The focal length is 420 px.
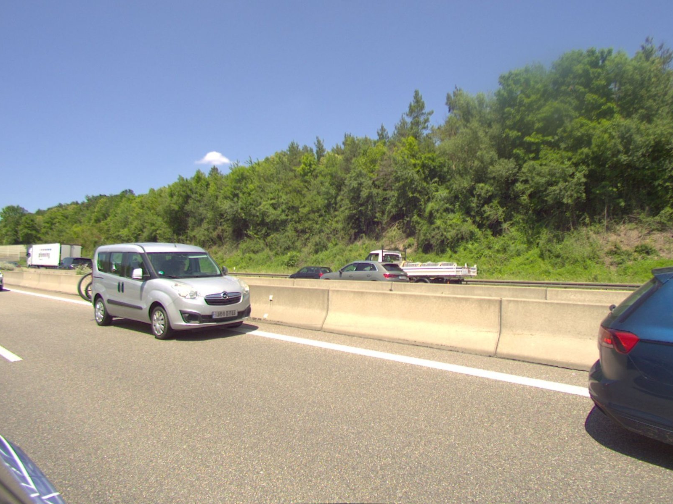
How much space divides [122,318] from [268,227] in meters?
48.3

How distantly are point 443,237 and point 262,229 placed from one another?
27.6 m

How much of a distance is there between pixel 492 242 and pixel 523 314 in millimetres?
28474

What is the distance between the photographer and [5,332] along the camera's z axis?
9011mm

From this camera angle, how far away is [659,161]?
94.6 ft

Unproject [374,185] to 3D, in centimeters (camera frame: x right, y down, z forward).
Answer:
(423, -720, 4632)

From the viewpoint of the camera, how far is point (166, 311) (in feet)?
24.9

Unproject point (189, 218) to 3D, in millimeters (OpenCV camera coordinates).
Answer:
(-25733, -5754, 74350)

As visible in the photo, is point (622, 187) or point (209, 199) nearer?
point (622, 187)

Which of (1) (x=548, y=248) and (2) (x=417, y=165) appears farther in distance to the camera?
(2) (x=417, y=165)

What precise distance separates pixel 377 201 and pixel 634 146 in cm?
2286

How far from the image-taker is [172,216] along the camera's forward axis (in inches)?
2891

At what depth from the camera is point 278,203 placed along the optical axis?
54.0 m

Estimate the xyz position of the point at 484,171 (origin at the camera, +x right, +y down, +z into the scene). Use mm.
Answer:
(12840, -6807, 35989)

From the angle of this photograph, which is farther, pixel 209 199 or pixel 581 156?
pixel 209 199

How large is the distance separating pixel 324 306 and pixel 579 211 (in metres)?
31.6

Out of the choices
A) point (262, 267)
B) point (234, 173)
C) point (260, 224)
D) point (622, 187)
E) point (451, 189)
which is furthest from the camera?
point (234, 173)

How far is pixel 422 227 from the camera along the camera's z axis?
38597 mm

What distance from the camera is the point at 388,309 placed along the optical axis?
7.42 m

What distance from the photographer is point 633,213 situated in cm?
3096

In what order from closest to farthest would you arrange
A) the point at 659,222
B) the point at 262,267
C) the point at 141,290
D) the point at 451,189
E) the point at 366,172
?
the point at 141,290 → the point at 659,222 → the point at 451,189 → the point at 366,172 → the point at 262,267

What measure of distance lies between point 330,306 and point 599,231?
2998cm

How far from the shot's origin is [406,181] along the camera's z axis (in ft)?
135
